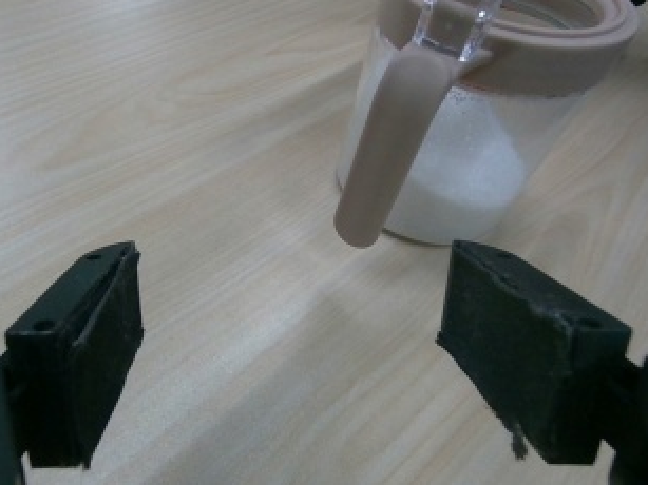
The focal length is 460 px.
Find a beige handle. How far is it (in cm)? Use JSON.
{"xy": [421, 74], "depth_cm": 12.3}
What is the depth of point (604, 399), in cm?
6.8
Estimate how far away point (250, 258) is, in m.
0.19
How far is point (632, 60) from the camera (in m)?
0.34
